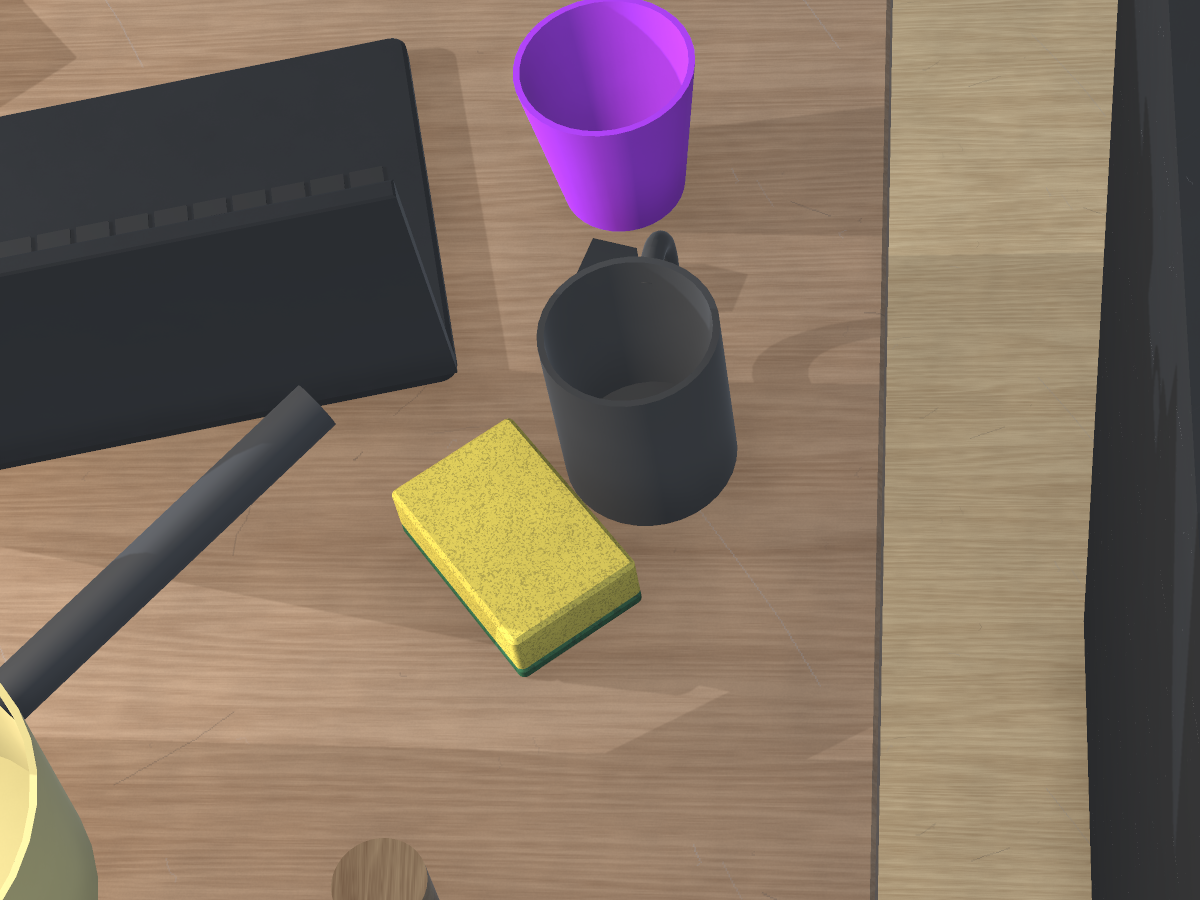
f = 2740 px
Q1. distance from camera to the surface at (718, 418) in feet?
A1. 3.8 ft

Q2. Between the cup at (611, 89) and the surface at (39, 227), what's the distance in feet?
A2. 0.9 ft

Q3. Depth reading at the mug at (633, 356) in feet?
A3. 4.0 ft

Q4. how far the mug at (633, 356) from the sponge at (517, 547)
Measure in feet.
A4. 0.4 ft

